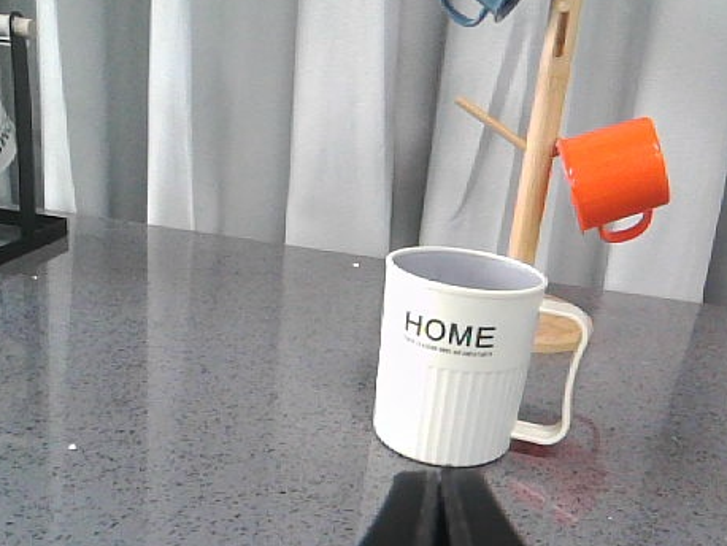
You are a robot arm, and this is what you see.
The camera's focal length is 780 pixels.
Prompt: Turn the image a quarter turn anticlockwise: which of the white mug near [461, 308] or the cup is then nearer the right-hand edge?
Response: the white mug

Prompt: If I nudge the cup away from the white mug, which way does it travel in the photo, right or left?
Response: right

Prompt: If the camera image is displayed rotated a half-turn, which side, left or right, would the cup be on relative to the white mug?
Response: left

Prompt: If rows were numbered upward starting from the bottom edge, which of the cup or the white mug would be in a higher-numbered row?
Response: the cup

